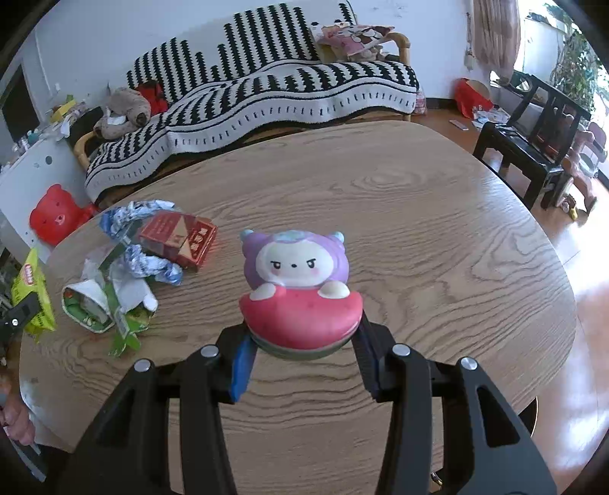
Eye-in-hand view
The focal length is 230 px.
What's the camera's distance to the spot at pixel (374, 262)? Give it in centimetres. No need to be exact.
Answer:
22
What's the camera's distance to the spot at pixel (410, 420)? Give it in centimetres. No need to be exact.
Answer:
4
What's the camera's distance to the spot at pixel (209, 335)? Give it in centimetres. No need to be exact.
Answer:
20
